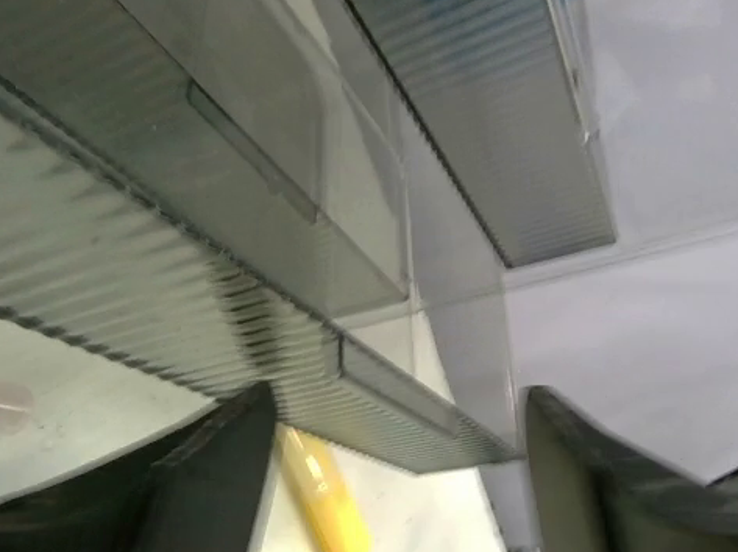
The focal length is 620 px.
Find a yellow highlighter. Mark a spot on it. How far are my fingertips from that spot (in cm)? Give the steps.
Where the fingertips would meet: at (396, 397), depth ≈ 14.9 cm
Yellow highlighter: at (334, 518), depth ≈ 27.6 cm
Ahead = object depth − fingertip depth = 27.6 − 14.9 = 12.7 cm
Right of the fingertips ≈ -3.3 cm
Down from the fingertips ≈ 6.9 cm
Total distance = √(ahead² + right² + down²) = √(12.7² + (-3.3)² + 6.9²) = 14.8 cm
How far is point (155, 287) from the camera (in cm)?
10.9
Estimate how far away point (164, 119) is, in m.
0.198
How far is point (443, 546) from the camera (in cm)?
42.5
